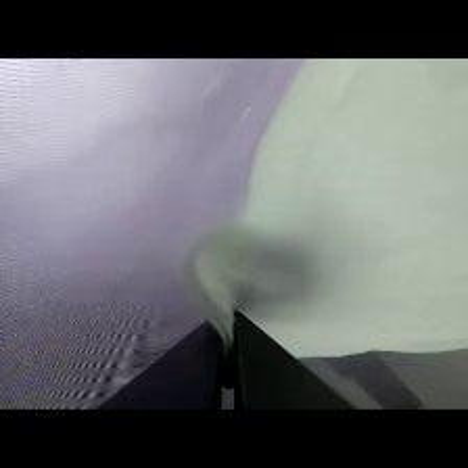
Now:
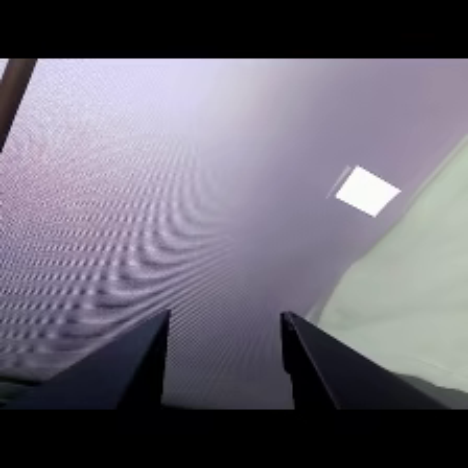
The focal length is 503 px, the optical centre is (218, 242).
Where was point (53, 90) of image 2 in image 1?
out of view
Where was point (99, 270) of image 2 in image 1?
out of view
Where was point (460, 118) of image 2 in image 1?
out of view
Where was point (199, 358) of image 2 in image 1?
out of view
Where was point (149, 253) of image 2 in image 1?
out of view
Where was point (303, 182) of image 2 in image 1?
out of view
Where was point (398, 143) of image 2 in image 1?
out of view
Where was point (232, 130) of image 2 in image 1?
out of view
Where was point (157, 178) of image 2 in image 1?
out of view
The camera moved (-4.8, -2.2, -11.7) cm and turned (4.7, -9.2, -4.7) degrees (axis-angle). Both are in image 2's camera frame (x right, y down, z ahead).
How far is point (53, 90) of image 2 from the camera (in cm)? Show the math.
Match in image 1: out of view, so can't triangulate
Estimated depth ≈ 17.5 cm
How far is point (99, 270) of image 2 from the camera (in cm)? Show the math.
Match in image 1: out of view, so can't triangulate
Estimated depth ≈ 21.8 cm
